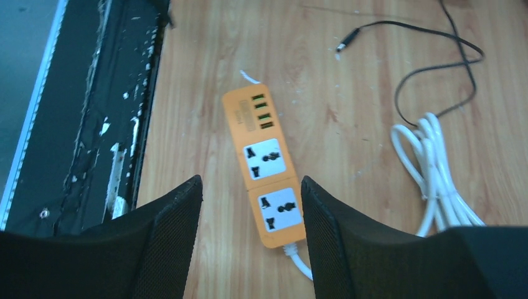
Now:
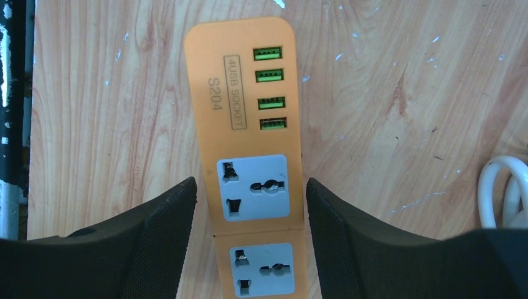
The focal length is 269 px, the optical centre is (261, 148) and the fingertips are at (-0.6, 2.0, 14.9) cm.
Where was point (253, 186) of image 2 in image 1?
[264, 158]
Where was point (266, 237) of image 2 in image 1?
[277, 185]
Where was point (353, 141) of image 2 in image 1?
[315, 140]
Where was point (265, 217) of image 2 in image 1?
[273, 173]
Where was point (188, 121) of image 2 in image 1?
[225, 145]
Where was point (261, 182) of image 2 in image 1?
[267, 154]
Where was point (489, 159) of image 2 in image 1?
[390, 131]
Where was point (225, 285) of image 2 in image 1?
[259, 224]
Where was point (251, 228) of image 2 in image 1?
[267, 181]
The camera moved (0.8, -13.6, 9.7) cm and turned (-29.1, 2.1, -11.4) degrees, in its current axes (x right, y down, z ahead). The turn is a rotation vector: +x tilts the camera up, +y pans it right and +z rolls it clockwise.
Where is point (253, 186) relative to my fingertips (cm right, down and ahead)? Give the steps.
Same point in image 1: (264, 158)
Lens distortion: small
Without the rotation = (264, 158) rotated by (29.1, -2.1, 11.4) degrees = (266, 12)
Parallax in y = 12 - 186 = -174 px
Pixels from centre = 12 - 148 = -136 px
Depth = (focal length * move down - pixels from centre * move ahead) / parallax = (269 * (-13.6) - (-136) * 9.7) / (-174) = (-3658.4 - (-1319.2)) / (-174) = -2339.2 / (-174) = 13.4 cm
Right of the camera = (x - centre x) * depth / focal length = (253 - 261) * 13.4 / 269 = -0.4 cm
Down from the camera = (y - centre y) * depth / focal length = (186 - 148) * 13.4 / 269 = 1.9 cm
Offset = (right, down, depth) - fingertips = (-0.4, 1.9, 13.4) - (-0.6, 2.0, 14.9) = (0.2, -0.1, -1.5) cm
Between the fingers? maybe
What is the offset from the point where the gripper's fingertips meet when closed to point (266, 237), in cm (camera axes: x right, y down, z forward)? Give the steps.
Same point in image 1: (277, 185)
Lens distortion: small
Without the rotation = (277, 185) rotated by (29.1, -2.1, 11.4) degrees = (274, 46)
Parallax in y = 46 - 237 = -191 px
Pixels from centre = 46 - 148 = -102 px
Depth = (focal length * move down - pixels from centre * move ahead) / parallax = (269 * (-13.6) - (-102) * 9.7) / (-191) = (-3658.4 - (-989.4)) / (-191) = -2669 / (-191) = 14.0 cm
Right of the camera = (x - centre x) * depth / focal length = (266 - 261) * 14.0 / 269 = 0.3 cm
Down from the camera = (y - centre y) * depth / focal length = (237 - 148) * 14.0 / 269 = 4.6 cm
Offset = (right, down, depth) - fingertips = (0.3, 4.6, 14.0) - (-0.6, 2.0, 14.9) = (0.9, 2.6, -0.9) cm
Between the fingers? maybe
